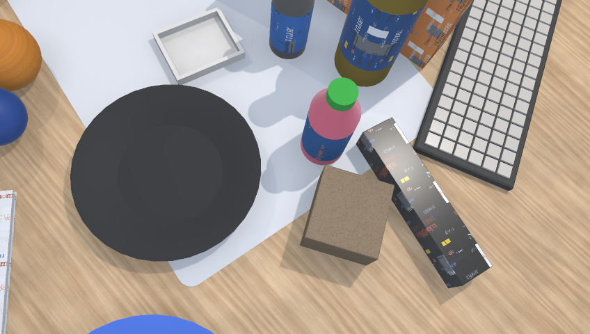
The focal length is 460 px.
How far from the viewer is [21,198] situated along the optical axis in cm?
52.4

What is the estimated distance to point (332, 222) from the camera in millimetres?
489

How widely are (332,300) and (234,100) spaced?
0.885 feet

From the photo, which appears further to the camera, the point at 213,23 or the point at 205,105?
the point at 213,23

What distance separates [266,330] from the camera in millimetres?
502

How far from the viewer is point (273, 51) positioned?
2.000 feet

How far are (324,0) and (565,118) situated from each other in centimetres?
36.4

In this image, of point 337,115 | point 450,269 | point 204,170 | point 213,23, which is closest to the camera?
point 337,115

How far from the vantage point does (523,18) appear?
647 millimetres

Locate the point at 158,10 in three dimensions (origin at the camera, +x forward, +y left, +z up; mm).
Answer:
(618, 183, 210)

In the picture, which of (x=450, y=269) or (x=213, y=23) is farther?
(x=213, y=23)

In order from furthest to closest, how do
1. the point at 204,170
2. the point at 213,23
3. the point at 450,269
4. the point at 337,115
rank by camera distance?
the point at 213,23
the point at 204,170
the point at 450,269
the point at 337,115

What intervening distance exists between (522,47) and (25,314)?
688mm

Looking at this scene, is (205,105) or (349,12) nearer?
(349,12)

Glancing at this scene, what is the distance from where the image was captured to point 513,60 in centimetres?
62.3

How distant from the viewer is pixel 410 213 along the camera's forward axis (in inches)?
20.79

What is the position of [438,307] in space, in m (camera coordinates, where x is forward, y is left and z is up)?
(0.526, -0.163, -0.159)

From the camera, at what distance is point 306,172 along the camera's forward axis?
0.563 metres

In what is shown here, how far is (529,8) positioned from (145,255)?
0.608 m

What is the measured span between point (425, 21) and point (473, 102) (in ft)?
0.407

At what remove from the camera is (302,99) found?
59.4 centimetres

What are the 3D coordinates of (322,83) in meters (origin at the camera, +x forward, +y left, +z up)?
(0.604, -0.036, 0.109)

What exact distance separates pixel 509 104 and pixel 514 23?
5.19 inches
